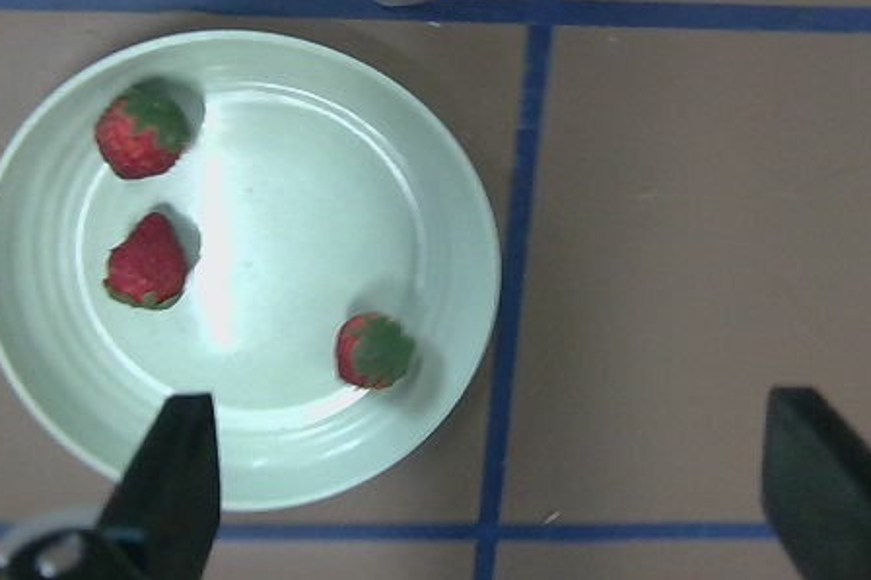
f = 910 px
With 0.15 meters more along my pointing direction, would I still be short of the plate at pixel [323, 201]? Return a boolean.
true
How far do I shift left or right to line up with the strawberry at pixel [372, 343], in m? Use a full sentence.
The lateral move that lines the hand up with the strawberry at pixel [372, 343] is 0.035 meters to the left.
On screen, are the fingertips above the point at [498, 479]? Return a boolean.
True.
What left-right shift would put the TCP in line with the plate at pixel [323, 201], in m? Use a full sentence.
The arm's lateral step to align the jaws with the plate at pixel [323, 201] is 0.055 meters to the left.
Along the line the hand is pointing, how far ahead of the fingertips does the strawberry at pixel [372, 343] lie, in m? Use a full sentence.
The approach depth from the fingertips to the strawberry at pixel [372, 343] is about 0.183 meters.
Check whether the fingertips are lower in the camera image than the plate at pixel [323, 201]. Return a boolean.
True.
